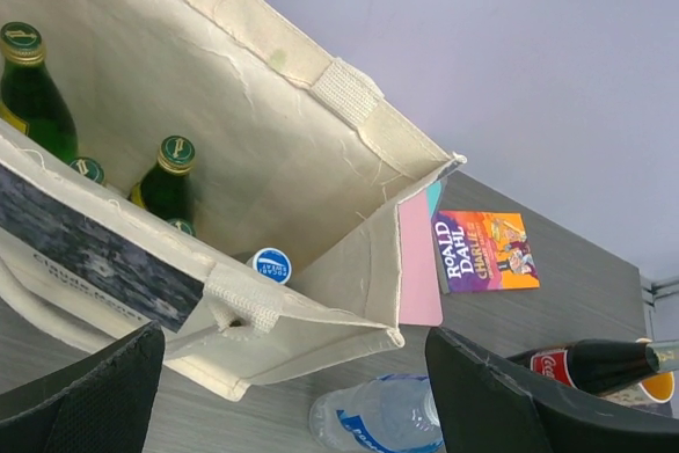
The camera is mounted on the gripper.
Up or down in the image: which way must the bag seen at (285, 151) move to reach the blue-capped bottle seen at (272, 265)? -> down
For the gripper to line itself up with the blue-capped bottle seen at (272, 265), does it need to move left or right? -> left
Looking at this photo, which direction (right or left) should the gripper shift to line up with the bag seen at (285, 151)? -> left
